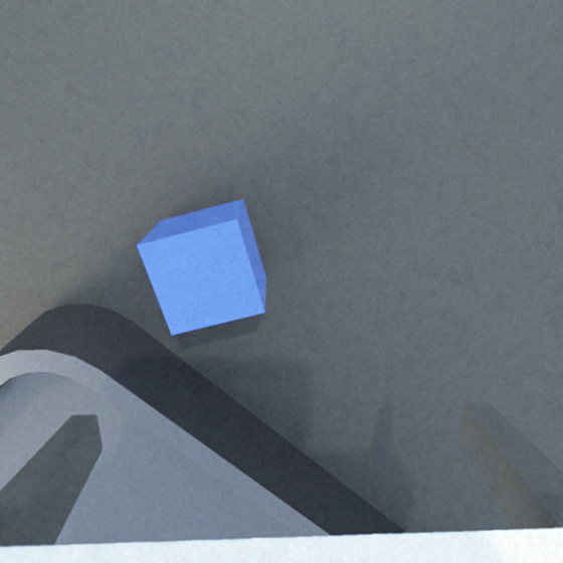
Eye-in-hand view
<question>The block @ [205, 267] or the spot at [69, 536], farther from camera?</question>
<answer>spot at [69, 536]</answer>
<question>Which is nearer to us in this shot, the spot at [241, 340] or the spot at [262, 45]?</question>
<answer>spot at [262, 45]</answer>
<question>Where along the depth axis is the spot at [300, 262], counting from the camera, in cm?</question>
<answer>16.4</answer>
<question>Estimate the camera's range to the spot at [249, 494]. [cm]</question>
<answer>15.8</answer>
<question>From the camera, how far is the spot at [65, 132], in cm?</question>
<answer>14.7</answer>
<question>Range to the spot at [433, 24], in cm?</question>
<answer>13.8</answer>
